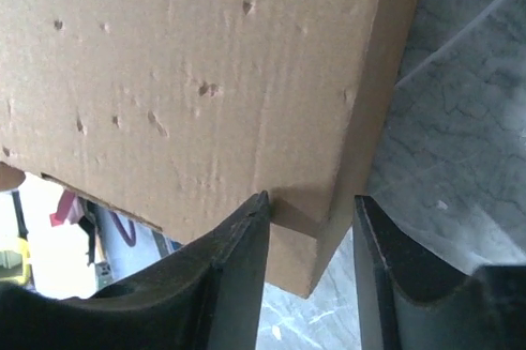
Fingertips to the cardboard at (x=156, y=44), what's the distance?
0.07 m
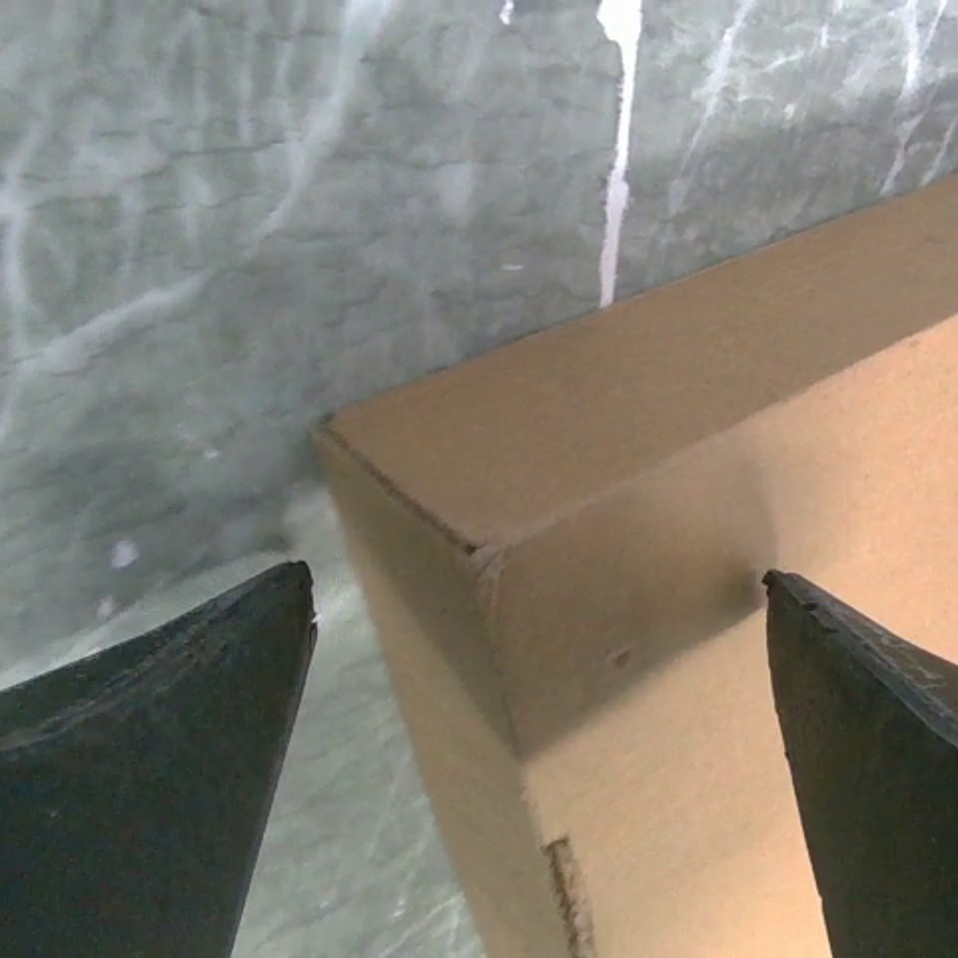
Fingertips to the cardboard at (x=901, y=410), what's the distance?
0.08 m
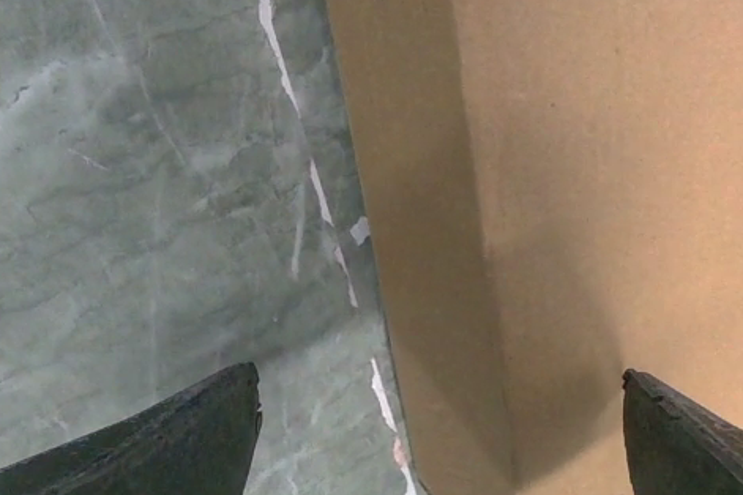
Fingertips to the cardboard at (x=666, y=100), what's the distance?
0.08 m
